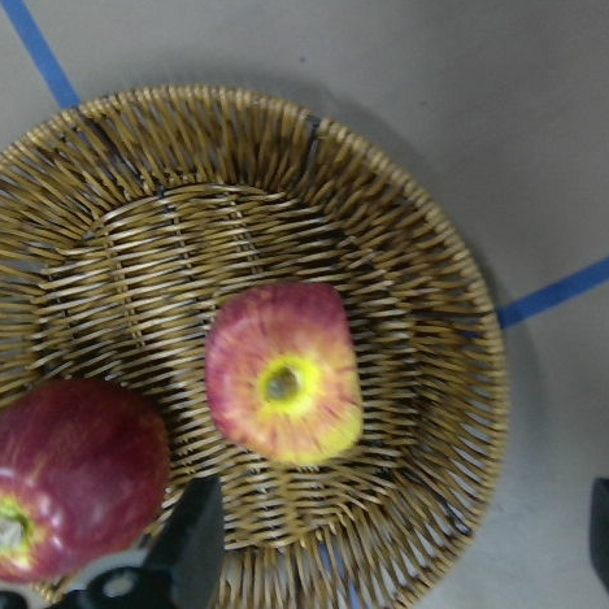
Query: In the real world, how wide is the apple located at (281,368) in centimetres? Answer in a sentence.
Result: The apple located at (281,368) is approximately 5.5 cm in width.
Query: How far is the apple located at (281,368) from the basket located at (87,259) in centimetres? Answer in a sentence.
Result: distance from the apple located at (281,368) to the basket located at (87,259) is roughly 11.5 cm
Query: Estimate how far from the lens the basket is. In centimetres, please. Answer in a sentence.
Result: The distance from the camera to the basket is 27.0 cm.
